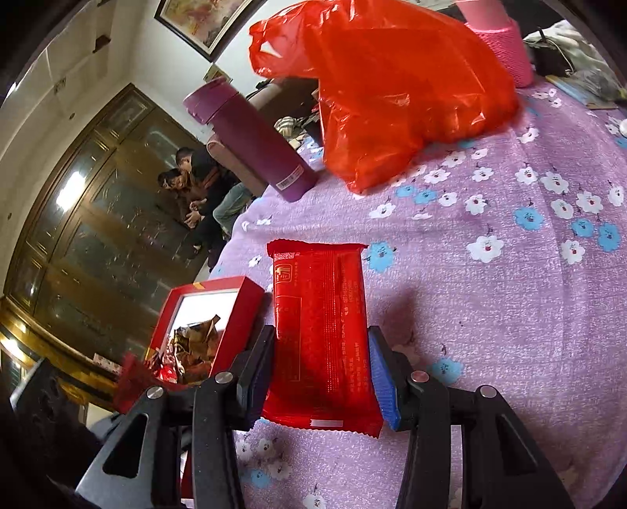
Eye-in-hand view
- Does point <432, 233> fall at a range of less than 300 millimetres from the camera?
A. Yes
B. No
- A.
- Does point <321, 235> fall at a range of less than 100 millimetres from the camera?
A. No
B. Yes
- A.
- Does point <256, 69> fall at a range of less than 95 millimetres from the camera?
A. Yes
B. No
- B.
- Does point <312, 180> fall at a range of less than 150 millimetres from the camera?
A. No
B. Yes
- A.
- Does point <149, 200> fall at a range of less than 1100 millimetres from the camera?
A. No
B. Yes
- A.
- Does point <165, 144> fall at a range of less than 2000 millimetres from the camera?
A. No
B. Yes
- A.
